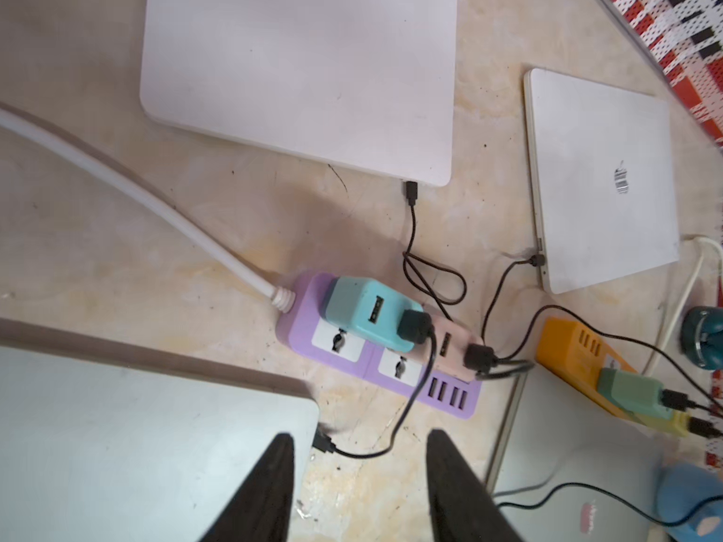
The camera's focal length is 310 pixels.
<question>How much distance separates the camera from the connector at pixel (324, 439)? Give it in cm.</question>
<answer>20.8 centimetres</answer>
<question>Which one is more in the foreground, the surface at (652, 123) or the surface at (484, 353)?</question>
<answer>the surface at (484, 353)</answer>
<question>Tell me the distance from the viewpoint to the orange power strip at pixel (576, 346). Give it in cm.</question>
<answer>30.4 centimetres</answer>
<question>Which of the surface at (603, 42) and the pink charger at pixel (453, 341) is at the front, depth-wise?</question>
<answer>the pink charger at pixel (453, 341)</answer>
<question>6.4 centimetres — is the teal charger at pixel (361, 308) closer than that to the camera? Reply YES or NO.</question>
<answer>NO</answer>
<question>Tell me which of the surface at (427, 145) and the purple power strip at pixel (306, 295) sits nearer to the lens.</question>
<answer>the purple power strip at pixel (306, 295)</answer>
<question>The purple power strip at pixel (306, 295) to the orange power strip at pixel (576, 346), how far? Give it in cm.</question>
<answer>27.2 centimetres</answer>
